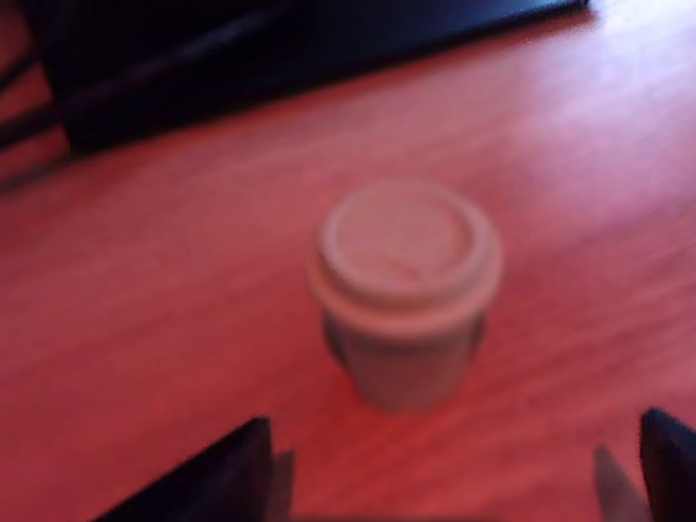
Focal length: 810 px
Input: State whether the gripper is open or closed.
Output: Open
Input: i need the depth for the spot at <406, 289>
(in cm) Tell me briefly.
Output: The spot at <406, 289> is at a depth of 14.1 centimeters.
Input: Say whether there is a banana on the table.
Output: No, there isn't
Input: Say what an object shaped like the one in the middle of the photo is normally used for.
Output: Holding a drink, such as coffee
